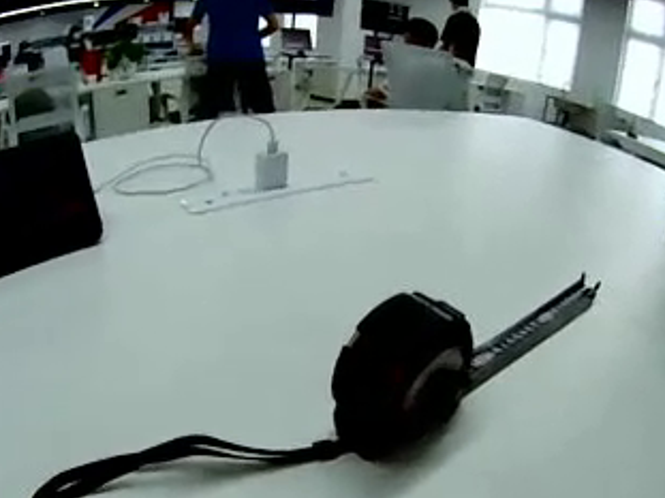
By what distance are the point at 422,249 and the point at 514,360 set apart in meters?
0.198

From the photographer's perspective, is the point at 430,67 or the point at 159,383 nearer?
the point at 159,383

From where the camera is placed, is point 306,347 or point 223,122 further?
point 223,122

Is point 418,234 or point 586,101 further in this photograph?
point 586,101

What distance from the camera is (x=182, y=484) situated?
21.6cm

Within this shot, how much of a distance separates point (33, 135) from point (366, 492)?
316.5 centimetres

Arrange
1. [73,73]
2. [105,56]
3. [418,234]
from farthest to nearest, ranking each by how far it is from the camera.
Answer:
[105,56], [73,73], [418,234]

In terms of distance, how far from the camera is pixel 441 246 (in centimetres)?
50.9

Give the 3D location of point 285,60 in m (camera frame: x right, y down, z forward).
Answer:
(-0.436, -1.749, 3.944)

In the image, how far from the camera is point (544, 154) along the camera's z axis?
1.139 metres

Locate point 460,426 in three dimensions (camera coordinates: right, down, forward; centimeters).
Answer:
(8.2, 11.1, 26.6)

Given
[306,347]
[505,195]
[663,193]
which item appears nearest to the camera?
[306,347]

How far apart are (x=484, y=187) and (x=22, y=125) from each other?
2934mm

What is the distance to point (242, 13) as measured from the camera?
2.975 meters

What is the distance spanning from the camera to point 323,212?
57.8cm

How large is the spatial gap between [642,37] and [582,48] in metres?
0.843

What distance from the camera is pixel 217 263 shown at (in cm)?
44.0

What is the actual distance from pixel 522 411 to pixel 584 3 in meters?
6.273

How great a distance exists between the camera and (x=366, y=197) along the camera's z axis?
640 mm

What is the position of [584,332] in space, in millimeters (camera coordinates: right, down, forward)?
(234, 70, 370)

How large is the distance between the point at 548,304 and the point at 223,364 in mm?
288

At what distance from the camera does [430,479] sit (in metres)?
0.229

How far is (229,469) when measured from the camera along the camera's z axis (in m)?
0.229
